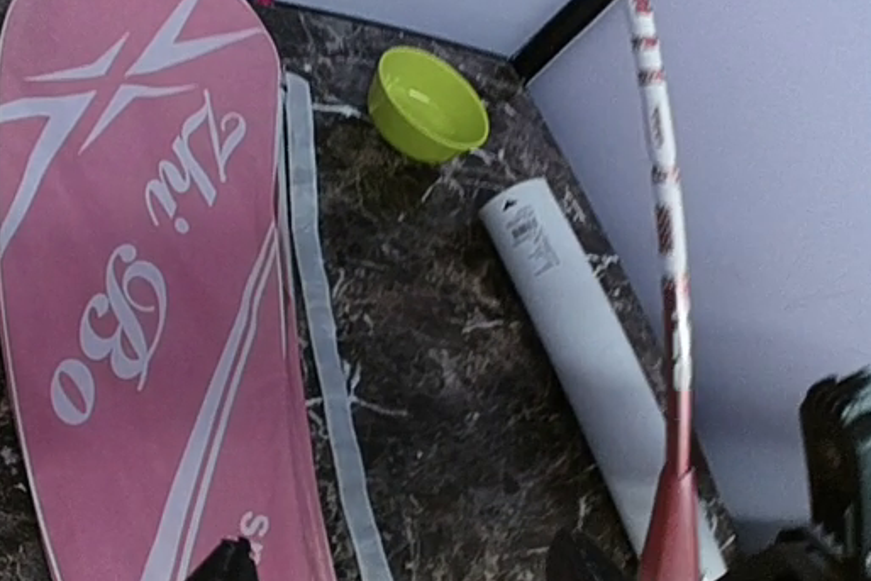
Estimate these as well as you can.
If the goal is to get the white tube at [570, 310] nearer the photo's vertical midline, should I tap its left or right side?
Right
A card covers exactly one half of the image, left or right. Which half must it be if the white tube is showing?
Left
